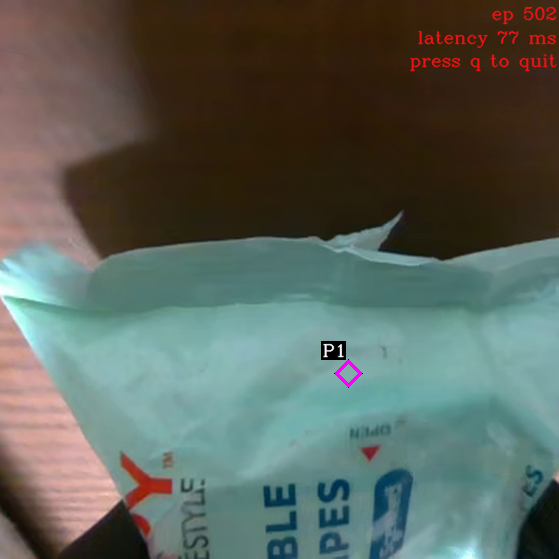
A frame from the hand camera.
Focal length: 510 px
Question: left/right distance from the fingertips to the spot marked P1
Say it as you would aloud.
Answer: Right: three millimetres.

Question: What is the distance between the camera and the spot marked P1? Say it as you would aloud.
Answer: Sixty-three millimetres.

